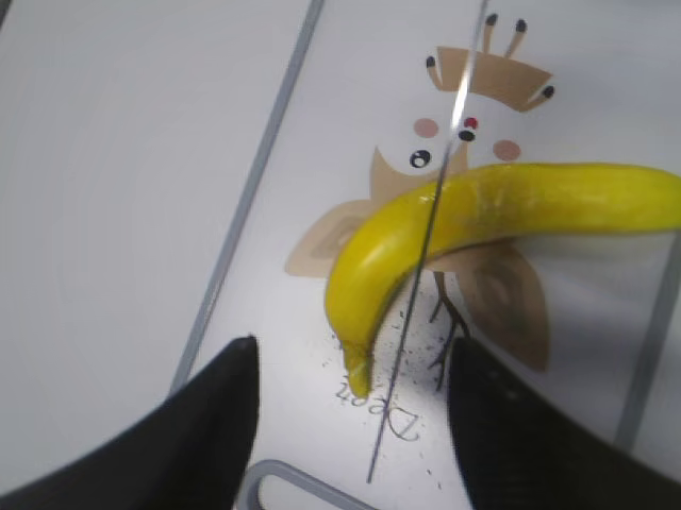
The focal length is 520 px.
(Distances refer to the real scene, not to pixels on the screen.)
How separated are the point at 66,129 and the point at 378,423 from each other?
10.18 inches

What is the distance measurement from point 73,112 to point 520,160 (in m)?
0.269

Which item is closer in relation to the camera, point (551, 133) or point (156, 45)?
point (551, 133)

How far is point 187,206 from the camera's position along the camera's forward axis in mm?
306

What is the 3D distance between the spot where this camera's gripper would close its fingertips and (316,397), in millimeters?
161

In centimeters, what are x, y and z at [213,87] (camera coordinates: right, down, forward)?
(-7.7, -9.0, 31.0)

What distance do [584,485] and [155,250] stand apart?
0.281 meters

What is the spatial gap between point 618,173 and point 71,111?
31.1 cm

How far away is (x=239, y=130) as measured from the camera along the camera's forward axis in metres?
0.304

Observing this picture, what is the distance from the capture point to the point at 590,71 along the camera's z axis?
10.37 inches

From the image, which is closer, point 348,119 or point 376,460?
point 376,460

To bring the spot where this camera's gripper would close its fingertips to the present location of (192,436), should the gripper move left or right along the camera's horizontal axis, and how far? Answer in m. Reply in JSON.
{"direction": "left", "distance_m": 0.025}

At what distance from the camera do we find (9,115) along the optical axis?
0.340m

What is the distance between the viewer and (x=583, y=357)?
24.8 centimetres

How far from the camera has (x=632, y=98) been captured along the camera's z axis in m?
0.258

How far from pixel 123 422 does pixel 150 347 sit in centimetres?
4.4

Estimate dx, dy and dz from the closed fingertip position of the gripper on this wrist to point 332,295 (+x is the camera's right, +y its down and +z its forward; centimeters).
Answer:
(-0.8, -0.5, 13.0)

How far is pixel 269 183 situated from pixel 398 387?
13.0 centimetres

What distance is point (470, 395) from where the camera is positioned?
0.334 feet

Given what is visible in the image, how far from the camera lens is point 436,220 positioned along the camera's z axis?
238 millimetres

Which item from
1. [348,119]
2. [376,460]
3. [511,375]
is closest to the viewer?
[511,375]

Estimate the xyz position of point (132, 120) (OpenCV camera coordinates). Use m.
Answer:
(-0.128, -0.073, 0.320)

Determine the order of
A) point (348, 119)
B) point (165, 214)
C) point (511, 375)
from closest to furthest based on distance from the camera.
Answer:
point (511, 375), point (348, 119), point (165, 214)

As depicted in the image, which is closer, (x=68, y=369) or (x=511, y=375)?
(x=511, y=375)

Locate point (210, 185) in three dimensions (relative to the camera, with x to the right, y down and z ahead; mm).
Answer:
(-78, -32, 304)

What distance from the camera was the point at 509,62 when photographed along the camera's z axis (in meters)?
0.272

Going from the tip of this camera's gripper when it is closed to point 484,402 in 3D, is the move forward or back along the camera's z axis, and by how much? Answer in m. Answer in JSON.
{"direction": "back", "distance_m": 0.026}
